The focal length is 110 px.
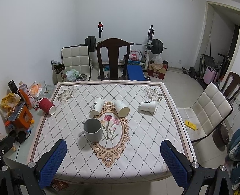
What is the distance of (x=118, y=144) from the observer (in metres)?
0.52

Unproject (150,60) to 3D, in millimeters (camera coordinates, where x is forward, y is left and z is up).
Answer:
(2323, -656, 812)

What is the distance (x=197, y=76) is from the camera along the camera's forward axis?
259.4 cm

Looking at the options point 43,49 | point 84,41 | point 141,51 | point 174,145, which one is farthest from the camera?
point 141,51

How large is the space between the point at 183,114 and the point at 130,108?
0.75 m

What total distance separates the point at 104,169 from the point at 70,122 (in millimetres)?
331

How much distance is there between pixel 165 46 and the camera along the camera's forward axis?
2393 millimetres

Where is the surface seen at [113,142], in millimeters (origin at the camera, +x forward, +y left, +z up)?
(524, 32, -220)

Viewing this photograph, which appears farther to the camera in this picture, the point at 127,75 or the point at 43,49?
the point at 127,75

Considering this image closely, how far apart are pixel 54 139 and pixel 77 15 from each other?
238.0cm

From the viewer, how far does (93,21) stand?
6.303 ft

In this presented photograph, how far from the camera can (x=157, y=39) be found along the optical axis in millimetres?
1965

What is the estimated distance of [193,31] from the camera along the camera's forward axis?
2.04 m

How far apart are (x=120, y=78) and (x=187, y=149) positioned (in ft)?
4.17

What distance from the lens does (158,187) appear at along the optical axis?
836mm

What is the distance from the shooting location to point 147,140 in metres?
0.54

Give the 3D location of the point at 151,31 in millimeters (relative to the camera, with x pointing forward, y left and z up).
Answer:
(1909, -629, 1314)

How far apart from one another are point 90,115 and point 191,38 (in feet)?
9.96

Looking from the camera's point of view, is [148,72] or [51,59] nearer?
[51,59]

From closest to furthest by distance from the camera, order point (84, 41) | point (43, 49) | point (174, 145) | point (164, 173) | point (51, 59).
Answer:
point (164, 173) < point (174, 145) < point (43, 49) < point (51, 59) < point (84, 41)

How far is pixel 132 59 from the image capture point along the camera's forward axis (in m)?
2.18

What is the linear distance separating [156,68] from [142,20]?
110.7cm
